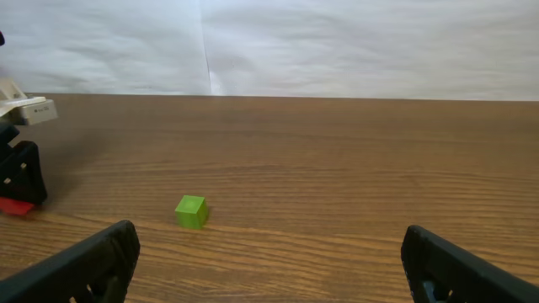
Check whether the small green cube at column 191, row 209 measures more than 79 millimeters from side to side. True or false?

False

